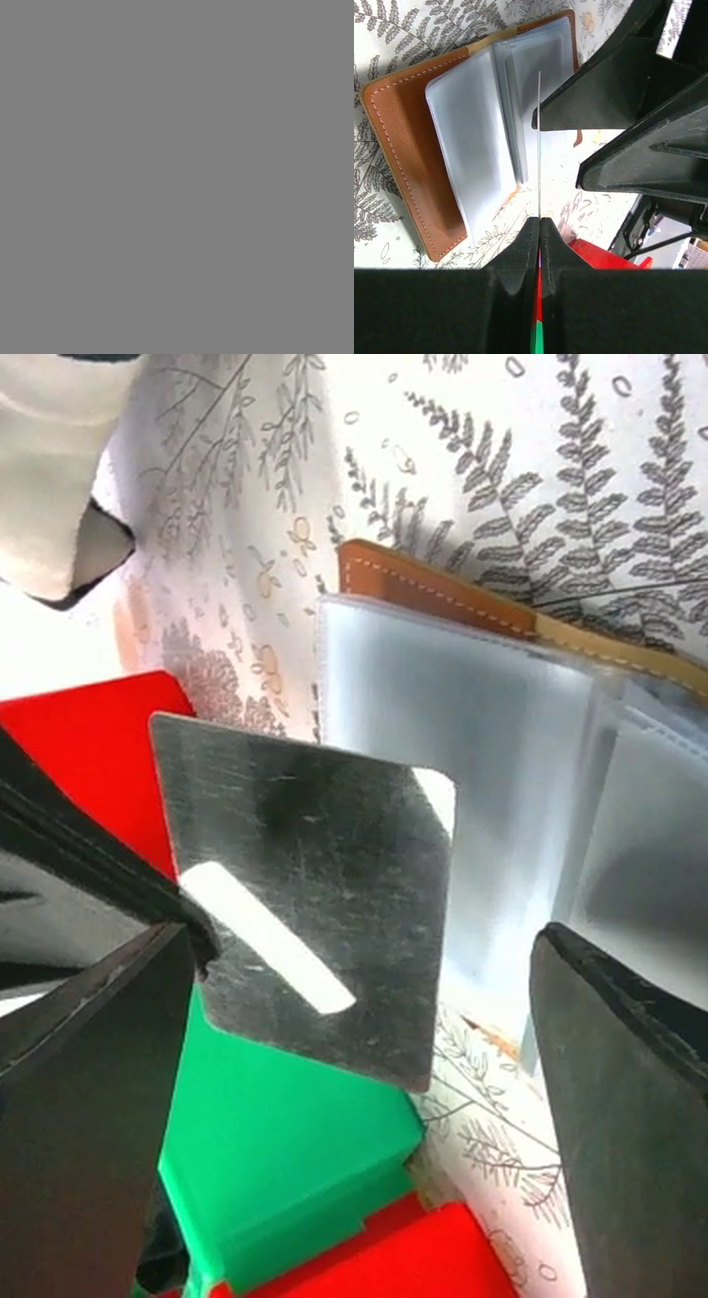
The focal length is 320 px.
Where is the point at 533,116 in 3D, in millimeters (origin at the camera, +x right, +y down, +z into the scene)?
(2, -37, 192)

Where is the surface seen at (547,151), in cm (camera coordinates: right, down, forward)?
(1.3, -1.9, 24.0)

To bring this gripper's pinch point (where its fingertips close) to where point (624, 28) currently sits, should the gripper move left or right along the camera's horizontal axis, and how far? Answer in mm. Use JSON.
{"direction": "right", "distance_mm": 51}

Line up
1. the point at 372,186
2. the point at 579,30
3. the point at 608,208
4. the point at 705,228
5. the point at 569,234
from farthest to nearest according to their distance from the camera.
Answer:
the point at 705,228 > the point at 608,208 > the point at 569,234 > the point at 579,30 > the point at 372,186

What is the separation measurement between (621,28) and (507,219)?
0.149 meters

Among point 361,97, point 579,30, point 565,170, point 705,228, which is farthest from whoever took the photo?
point 705,228

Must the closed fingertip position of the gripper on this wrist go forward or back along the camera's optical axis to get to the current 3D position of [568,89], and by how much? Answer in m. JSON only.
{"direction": "forward", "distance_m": 0.035}

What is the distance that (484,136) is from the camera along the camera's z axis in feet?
0.578

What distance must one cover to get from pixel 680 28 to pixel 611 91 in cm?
26.6

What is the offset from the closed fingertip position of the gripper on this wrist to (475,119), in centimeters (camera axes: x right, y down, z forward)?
(-3.3, -5.0, 1.7)

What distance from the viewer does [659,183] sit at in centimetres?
15.0

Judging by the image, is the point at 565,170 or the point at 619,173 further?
the point at 565,170

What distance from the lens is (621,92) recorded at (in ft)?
0.647

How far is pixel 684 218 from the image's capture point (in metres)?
0.450

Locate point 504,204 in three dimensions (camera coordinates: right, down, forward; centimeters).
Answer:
(-1.9, 2.0, 22.8)

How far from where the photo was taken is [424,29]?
14.8 centimetres

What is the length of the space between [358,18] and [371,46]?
11 millimetres

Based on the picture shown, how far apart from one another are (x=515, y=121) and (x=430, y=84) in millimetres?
69

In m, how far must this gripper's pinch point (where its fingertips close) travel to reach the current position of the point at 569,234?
0.179

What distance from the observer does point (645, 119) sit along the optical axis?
13.4 cm

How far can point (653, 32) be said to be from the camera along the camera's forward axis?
0.600ft

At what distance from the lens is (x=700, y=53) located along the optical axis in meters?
0.171

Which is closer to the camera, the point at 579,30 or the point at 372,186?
the point at 372,186

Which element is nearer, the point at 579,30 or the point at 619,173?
the point at 619,173

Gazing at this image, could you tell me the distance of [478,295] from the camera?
0.033 metres

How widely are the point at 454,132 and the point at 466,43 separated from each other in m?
0.051

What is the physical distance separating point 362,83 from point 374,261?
0.088m
